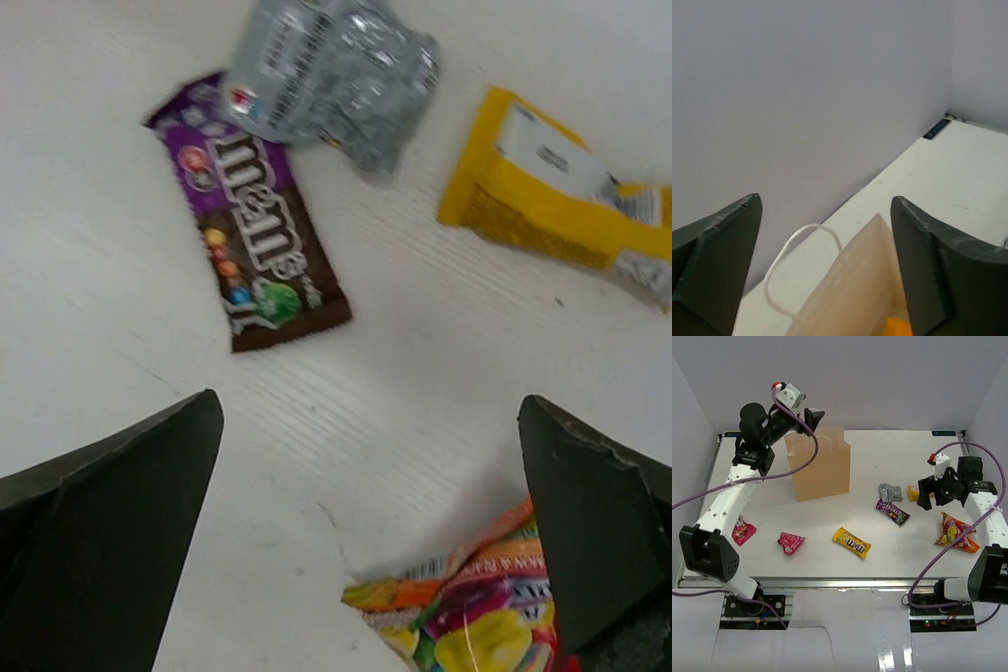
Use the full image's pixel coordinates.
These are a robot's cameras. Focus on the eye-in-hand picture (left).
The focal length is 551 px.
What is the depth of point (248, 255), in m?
0.262
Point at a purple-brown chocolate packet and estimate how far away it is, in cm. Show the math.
Pixel: (252, 232)
Opposite edges: (196, 81), (295, 339)
Size in the image = √((295 - 196)² + (339 - 81)²) = 276 px
True size ≈ 12.8 cm
Distance = focal length × true size / size in the image = 551 × 12.8 / 276 = 25.6 cm
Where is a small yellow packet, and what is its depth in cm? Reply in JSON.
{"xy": [596, 210], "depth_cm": 23.3}
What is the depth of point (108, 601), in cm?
9.2
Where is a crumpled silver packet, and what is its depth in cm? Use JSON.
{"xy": [329, 65], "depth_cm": 24.7}
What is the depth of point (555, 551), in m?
0.120
